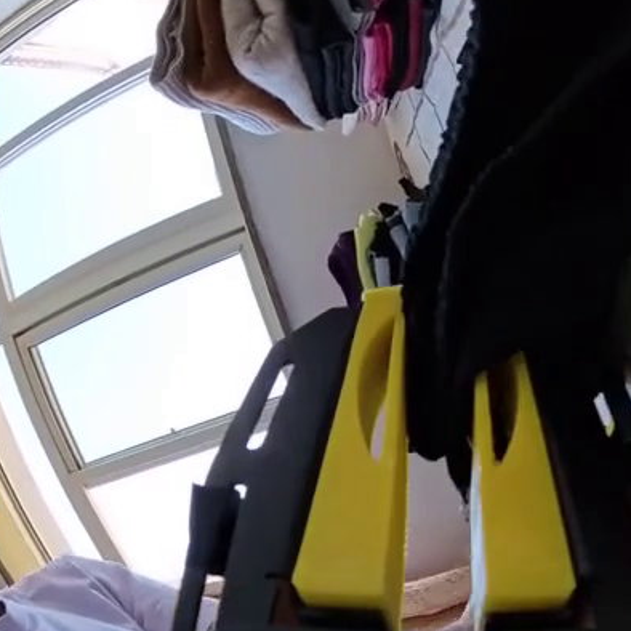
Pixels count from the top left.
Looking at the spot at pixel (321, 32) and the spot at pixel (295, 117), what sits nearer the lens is the spot at pixel (321, 32).
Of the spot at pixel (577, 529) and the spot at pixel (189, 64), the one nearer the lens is the spot at pixel (577, 529).
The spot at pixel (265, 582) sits 0.063 meters from the camera.
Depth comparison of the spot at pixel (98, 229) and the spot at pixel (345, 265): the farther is the spot at pixel (98, 229).
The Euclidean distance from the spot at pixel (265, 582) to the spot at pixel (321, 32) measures 0.658 meters.
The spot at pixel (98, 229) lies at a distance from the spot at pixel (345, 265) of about 1.383 meters.
